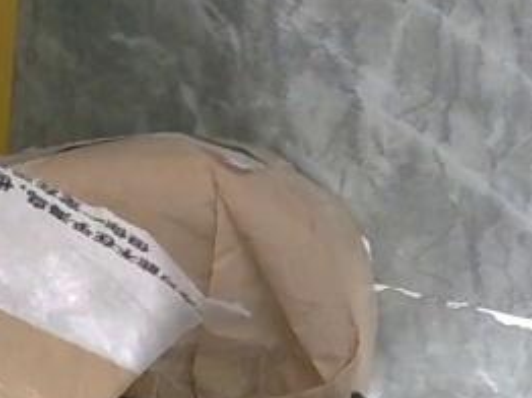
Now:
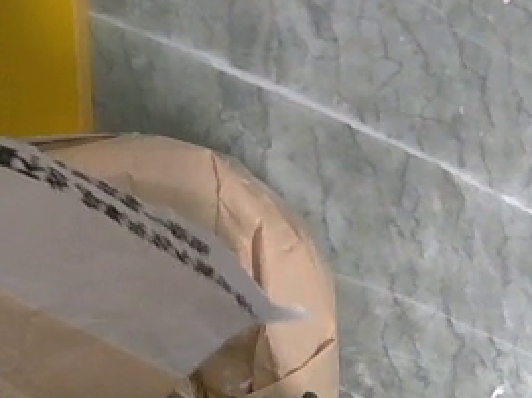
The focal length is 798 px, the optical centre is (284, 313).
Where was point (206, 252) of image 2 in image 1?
moved
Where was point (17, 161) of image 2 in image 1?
moved
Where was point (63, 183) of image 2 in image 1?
moved
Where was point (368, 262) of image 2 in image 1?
out of view
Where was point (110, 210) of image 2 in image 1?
moved
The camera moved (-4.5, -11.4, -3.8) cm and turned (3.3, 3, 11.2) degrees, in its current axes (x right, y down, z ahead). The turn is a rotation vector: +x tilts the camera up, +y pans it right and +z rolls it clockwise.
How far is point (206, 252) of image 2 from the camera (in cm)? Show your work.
In image 1: it moved, so can't triangulate
Depth by eye ≈ 11.9 cm
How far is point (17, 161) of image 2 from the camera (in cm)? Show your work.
In image 1: it moved, so can't triangulate
Depth by eye ≈ 11.2 cm
